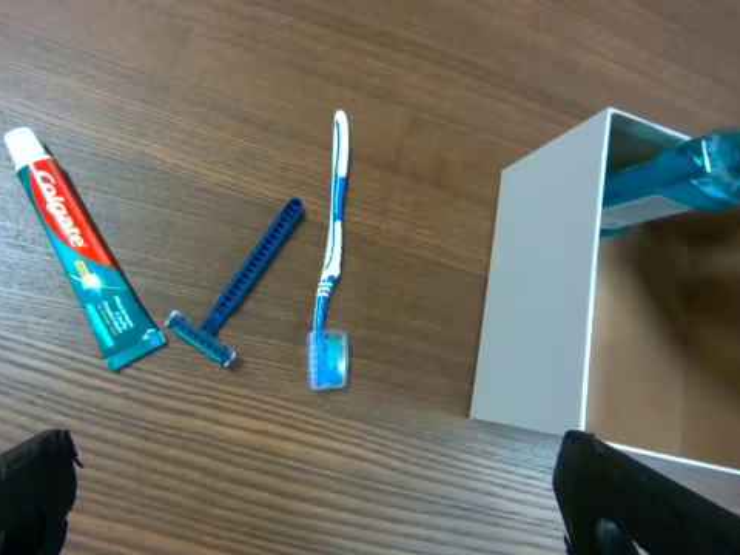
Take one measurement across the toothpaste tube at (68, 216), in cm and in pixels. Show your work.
Real size ≈ 14.4 cm
Edge pixels: (25, 129), (139, 356)
Apparent size = √((139 - 25)² + (356 - 129)²) = 254 px
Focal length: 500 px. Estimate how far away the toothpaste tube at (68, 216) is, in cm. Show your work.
Depth = focal length · real size / apparent size = 500 · 14.4 / 254 = 28.3 cm
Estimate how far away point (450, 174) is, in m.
0.36
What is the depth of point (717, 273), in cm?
38.2
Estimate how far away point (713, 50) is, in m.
0.46
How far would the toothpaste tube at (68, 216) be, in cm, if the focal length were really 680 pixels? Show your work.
Depth = focal length · real size / apparent size = 680 · 14.4 / 254 = 38.6 cm
